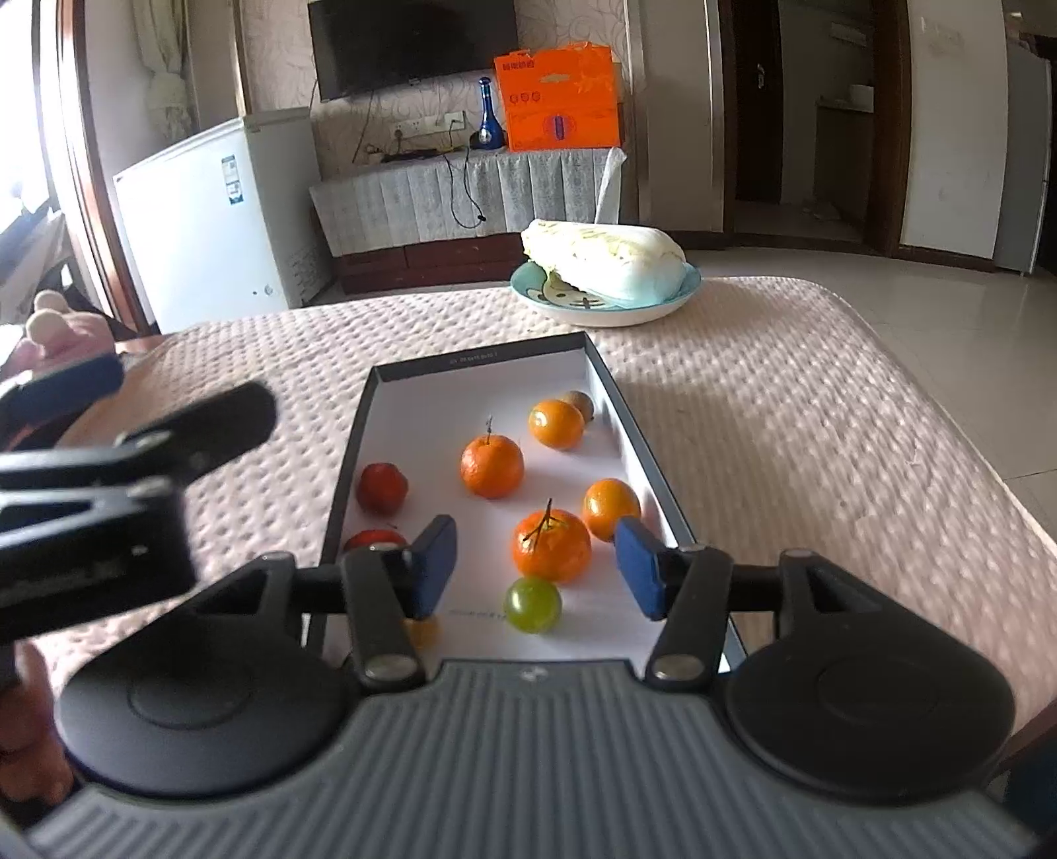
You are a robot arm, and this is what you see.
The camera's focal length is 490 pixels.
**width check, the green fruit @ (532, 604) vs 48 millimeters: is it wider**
No.

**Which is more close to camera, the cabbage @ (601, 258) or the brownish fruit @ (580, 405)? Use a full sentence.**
Of the two, the cabbage @ (601, 258) and the brownish fruit @ (580, 405), the one nearest the camera is the brownish fruit.

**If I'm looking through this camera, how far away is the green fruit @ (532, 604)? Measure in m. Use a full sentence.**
The distance from the camera to the green fruit @ (532, 604) is 0.206 meters.

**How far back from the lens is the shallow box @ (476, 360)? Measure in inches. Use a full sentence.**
The camera is separated from the shallow box @ (476, 360) by 14.9 inches.

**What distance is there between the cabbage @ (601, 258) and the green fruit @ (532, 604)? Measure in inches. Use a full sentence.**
The green fruit @ (532, 604) lies at a distance from the cabbage @ (601, 258) of about 14.0 inches.

